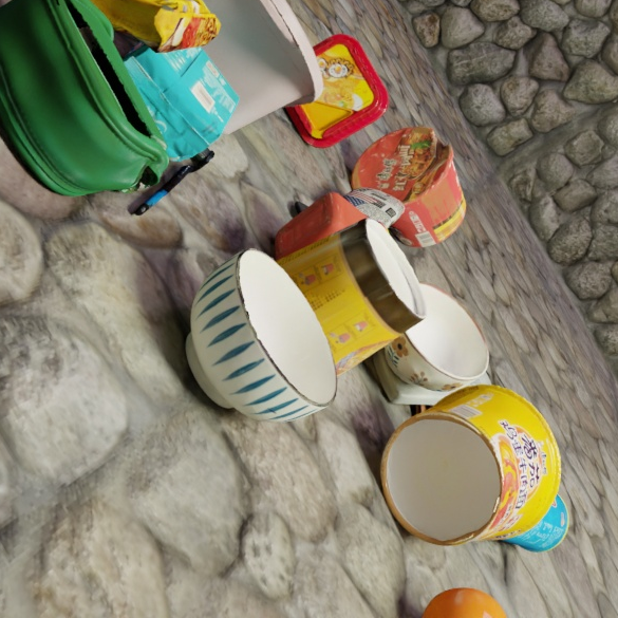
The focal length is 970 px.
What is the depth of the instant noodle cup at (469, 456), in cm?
82.7
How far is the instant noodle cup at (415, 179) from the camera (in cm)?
127.3
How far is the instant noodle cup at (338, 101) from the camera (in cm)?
120.1
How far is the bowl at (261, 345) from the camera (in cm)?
64.3
